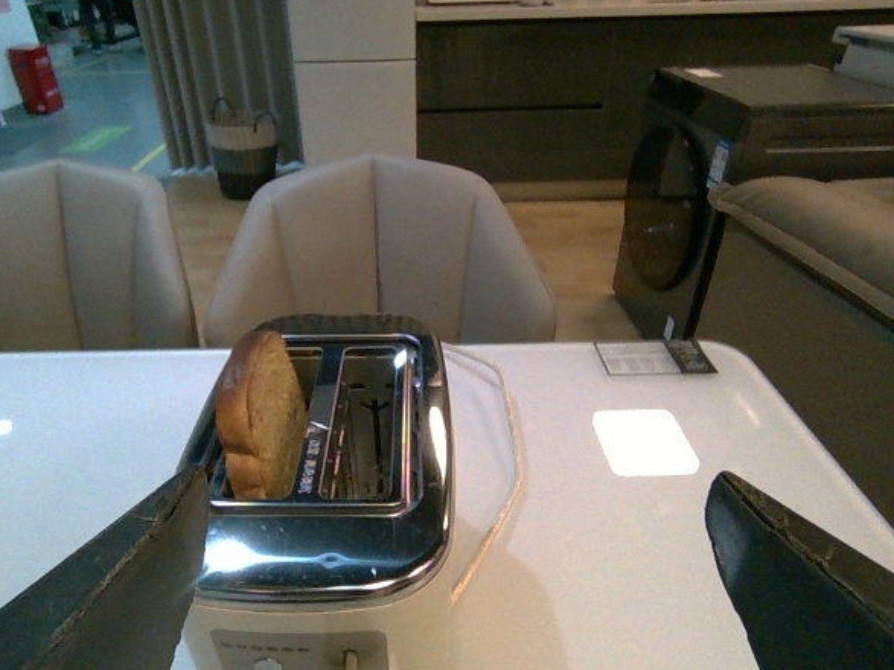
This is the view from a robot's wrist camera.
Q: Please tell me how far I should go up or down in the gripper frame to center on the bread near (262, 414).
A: down by 12.8 centimeters
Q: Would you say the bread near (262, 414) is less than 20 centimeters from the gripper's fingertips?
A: no
